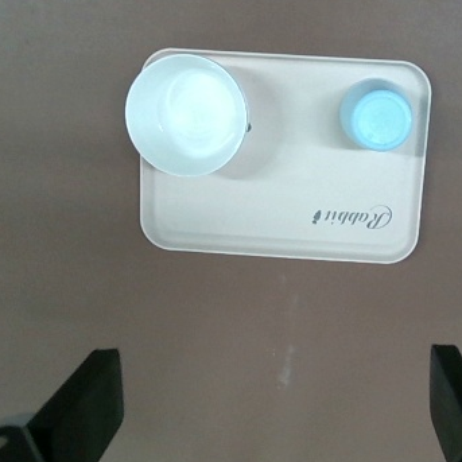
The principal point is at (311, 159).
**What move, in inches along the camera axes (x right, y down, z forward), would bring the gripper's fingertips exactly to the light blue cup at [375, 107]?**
[2.7, -4.3, 12.2]

